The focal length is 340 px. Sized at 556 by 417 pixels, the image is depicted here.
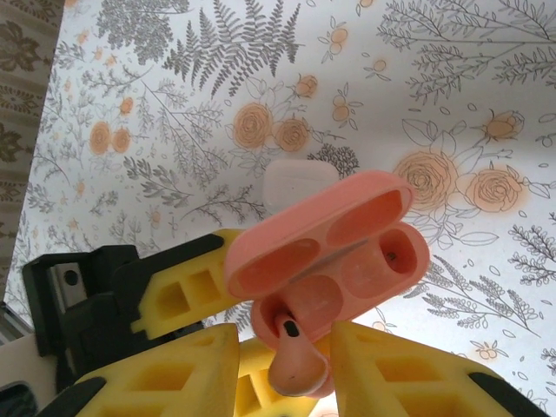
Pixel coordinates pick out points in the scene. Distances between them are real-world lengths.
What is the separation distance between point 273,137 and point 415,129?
0.112 meters

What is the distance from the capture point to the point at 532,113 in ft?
0.646

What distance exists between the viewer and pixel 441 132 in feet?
0.723

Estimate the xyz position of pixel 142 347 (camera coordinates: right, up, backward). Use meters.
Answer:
(-0.044, -0.045, -0.108)

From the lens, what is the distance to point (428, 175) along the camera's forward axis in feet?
0.732

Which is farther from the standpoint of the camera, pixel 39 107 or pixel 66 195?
pixel 39 107

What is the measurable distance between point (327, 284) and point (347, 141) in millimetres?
167

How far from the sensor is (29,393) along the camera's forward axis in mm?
107

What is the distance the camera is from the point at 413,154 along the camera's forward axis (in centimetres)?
22.8

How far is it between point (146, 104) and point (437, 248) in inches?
12.44

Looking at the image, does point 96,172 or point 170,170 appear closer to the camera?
point 170,170

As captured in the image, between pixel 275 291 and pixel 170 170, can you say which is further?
pixel 170 170

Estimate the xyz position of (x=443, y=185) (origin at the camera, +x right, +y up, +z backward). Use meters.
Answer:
(0.105, 0.015, -0.218)

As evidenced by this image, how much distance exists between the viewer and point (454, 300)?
0.212 m

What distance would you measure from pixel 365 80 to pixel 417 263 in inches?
7.12

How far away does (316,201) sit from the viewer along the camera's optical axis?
0.094m

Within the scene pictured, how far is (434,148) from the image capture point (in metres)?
0.222

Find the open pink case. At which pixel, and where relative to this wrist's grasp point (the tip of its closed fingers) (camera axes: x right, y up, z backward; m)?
(334,252), offset (0.015, 0.023, -0.008)
